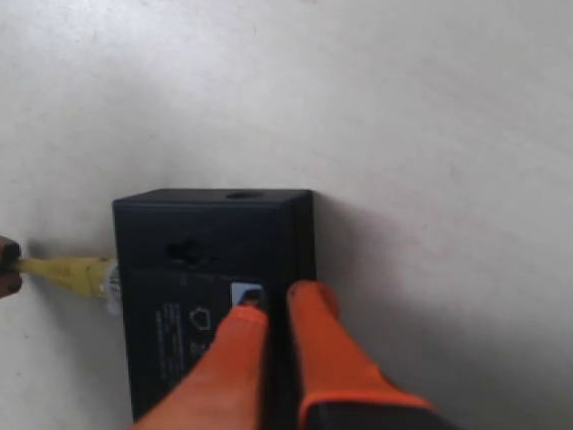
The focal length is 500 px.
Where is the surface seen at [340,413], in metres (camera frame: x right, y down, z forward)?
(0.007, 0.027, 0.070)

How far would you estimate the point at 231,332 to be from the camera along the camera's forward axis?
9.4 centimetres

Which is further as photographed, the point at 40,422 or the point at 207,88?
the point at 40,422

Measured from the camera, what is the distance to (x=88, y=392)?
182mm

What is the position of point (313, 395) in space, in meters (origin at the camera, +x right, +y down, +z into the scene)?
(0.004, 0.027, 0.075)

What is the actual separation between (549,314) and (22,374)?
18.5 centimetres

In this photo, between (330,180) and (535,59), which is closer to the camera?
(535,59)

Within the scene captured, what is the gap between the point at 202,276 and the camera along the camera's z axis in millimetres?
120

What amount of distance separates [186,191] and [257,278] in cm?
3.9

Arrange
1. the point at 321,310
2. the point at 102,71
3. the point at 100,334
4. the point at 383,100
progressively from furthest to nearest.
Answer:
1. the point at 100,334
2. the point at 102,71
3. the point at 383,100
4. the point at 321,310

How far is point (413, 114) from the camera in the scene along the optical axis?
122mm

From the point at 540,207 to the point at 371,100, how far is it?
46mm

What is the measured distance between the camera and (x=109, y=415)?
7.11 inches

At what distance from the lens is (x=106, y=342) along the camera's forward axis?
17.4 cm

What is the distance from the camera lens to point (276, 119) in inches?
5.31

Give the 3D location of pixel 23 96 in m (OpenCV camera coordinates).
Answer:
(-0.090, -0.041, 0.168)

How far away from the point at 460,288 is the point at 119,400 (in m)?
0.123

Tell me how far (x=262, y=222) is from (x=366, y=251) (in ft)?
0.117

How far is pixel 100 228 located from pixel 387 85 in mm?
104

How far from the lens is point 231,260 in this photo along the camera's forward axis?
0.116 meters

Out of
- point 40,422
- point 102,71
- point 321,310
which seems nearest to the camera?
point 321,310

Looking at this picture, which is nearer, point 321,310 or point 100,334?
point 321,310

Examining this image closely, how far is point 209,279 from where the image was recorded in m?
0.119
